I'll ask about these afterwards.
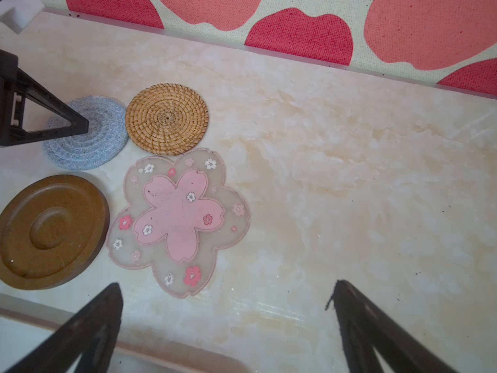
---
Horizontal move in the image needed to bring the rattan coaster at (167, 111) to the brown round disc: left.
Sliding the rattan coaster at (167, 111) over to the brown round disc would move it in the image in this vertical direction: down.
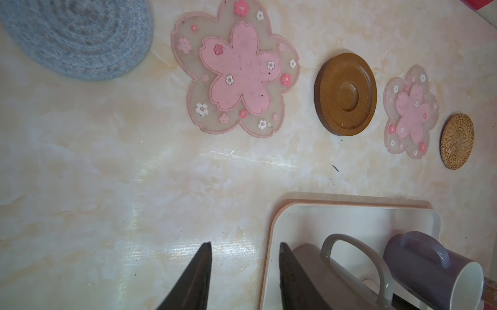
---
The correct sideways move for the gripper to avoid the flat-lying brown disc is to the left.
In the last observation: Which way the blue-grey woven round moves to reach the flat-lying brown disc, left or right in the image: right.
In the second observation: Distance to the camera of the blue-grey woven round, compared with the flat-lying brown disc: closer.
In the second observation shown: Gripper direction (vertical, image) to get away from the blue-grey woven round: down.
